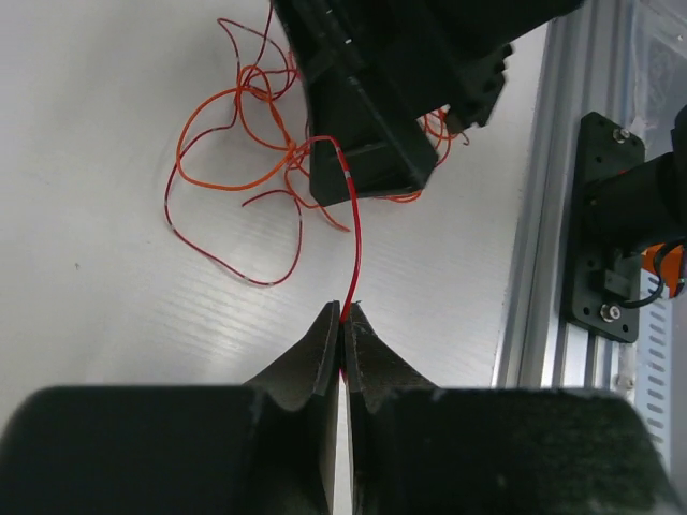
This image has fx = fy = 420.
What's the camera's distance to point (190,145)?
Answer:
From the lens, point (190,145) is about 9.7 inches away.
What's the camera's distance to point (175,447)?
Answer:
From the lens, point (175,447) is about 1.2 inches away.
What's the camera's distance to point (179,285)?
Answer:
From the lens, point (179,285) is about 8.9 inches away.
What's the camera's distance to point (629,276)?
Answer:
From the lens, point (629,276) is about 13.3 inches away.
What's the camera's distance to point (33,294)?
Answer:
From the lens, point (33,294) is about 8.0 inches away.
